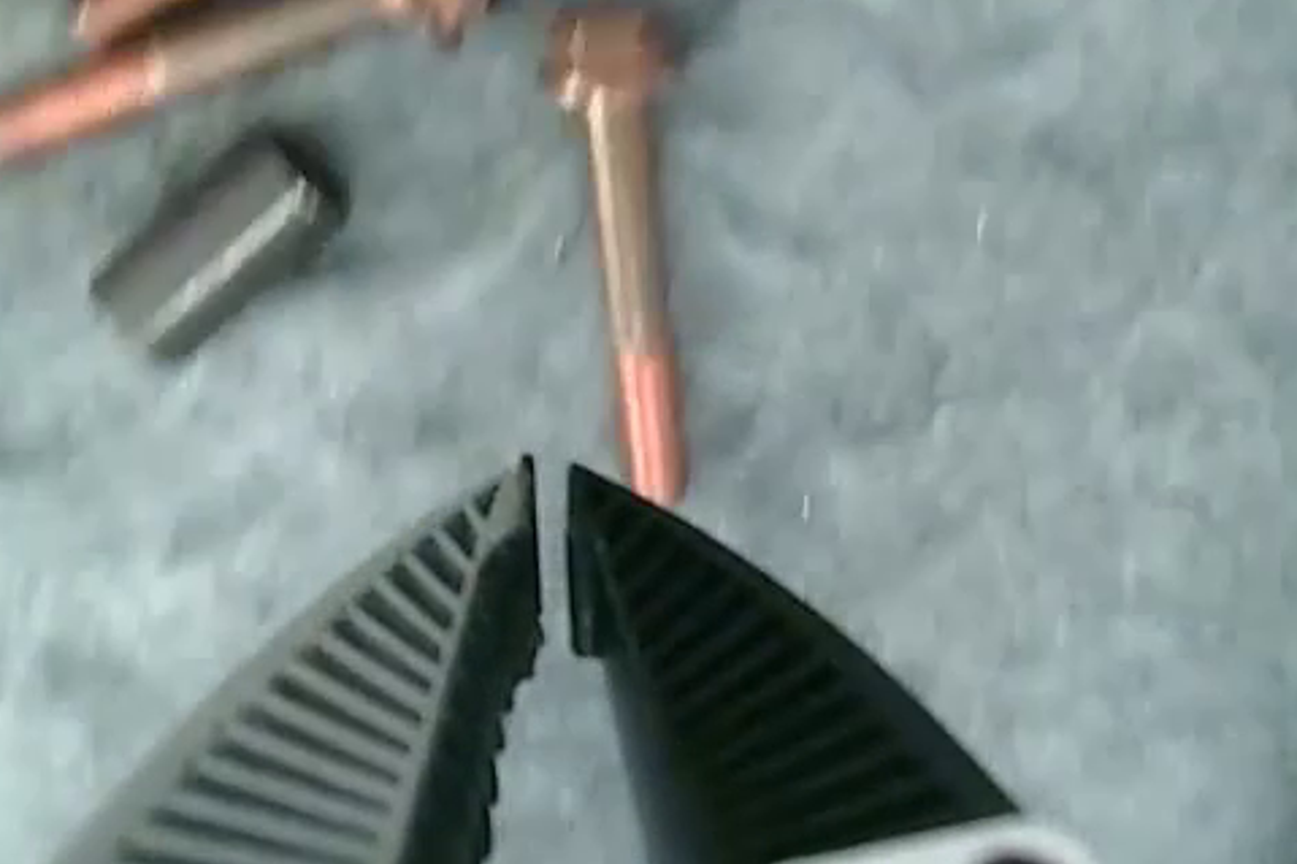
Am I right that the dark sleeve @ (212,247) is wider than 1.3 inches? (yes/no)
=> no
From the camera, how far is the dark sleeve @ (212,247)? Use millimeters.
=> about 172 millimeters
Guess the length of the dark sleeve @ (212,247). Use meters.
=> about 0.040 meters
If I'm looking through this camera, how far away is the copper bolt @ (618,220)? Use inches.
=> about 6.7 inches
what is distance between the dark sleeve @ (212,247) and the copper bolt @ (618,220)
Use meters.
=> about 0.057 meters
